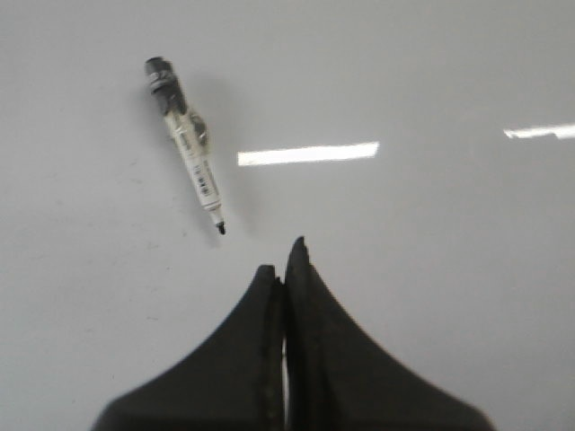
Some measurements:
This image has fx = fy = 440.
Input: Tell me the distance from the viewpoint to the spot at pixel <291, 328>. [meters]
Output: 0.11
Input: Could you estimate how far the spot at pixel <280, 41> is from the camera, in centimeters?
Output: 35
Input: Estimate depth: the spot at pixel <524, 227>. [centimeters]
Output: 39
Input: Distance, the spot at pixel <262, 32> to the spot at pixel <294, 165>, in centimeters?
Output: 11
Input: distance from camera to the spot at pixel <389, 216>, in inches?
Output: 15
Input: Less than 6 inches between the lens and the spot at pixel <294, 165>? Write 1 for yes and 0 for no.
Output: 0
